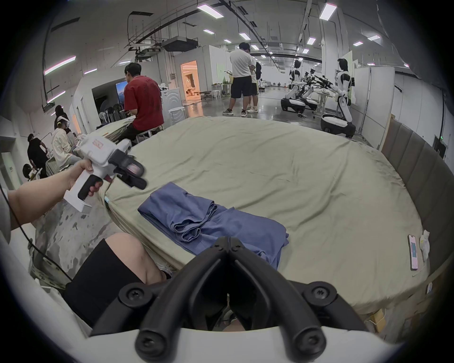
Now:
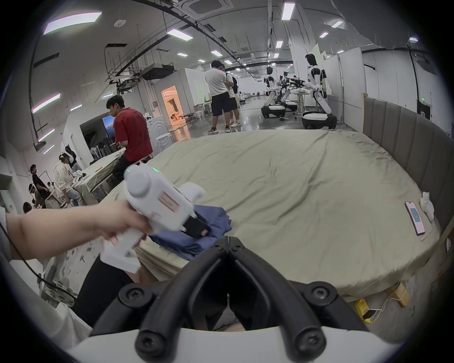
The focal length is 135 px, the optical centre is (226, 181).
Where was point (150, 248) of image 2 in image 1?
[151, 235]
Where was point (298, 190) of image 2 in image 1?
[319, 197]
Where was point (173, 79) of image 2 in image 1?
[195, 54]
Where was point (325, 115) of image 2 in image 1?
[345, 123]
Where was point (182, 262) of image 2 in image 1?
[188, 257]
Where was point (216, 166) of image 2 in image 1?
[234, 152]
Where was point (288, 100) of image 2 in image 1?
[309, 97]
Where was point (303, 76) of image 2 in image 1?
[330, 78]
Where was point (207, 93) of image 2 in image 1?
[227, 74]
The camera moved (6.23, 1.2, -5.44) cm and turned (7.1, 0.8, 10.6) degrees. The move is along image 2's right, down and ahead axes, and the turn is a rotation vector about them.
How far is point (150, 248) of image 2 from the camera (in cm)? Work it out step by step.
In image 1: (151, 235)
Lens distortion: too large to triangulate
Estimated depth ≈ 35.2 cm
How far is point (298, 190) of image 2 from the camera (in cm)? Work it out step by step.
In image 1: (319, 197)
Lens distortion: too large to triangulate
Estimated depth ≈ 43.6 cm
